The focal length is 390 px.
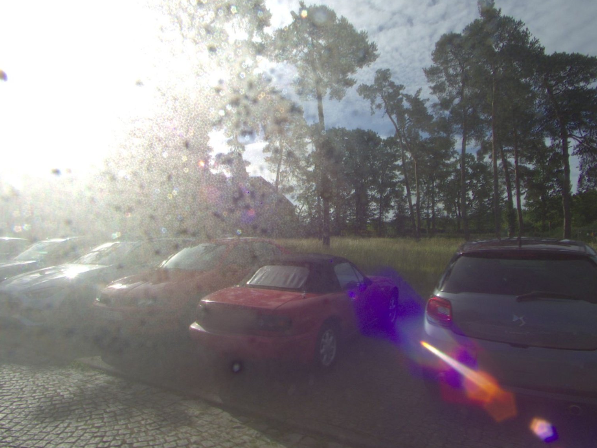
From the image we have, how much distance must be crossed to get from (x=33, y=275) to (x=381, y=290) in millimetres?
5945

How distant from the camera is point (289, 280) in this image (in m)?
5.95

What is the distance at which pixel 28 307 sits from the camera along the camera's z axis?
5966mm

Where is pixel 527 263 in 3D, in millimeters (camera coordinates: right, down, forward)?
(1966, 324, 3343)

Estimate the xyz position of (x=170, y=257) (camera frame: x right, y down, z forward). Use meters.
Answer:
(-2.36, 0.59, 7.05)

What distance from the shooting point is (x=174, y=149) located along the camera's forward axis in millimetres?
14423

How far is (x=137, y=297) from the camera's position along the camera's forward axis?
5.28 m

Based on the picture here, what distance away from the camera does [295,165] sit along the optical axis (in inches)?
2250

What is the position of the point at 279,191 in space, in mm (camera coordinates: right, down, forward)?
(-3053, -4733, 59215)

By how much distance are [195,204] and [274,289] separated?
40.7 feet

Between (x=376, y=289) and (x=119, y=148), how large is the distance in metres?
10.8

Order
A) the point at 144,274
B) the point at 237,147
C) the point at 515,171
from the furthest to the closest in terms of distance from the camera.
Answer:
the point at 515,171, the point at 237,147, the point at 144,274

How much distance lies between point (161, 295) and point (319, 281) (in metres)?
2.26

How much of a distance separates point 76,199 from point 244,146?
23950mm

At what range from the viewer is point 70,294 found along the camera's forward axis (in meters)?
6.28

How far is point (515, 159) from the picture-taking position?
40856 mm

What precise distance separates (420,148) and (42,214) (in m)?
54.8

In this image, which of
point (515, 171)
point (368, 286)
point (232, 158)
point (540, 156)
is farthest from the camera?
point (515, 171)

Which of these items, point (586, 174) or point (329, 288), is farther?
point (586, 174)

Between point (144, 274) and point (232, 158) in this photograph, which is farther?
point (232, 158)

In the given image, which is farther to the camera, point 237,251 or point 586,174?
point 586,174

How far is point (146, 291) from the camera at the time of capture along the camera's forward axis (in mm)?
5438

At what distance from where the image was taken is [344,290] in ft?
15.9
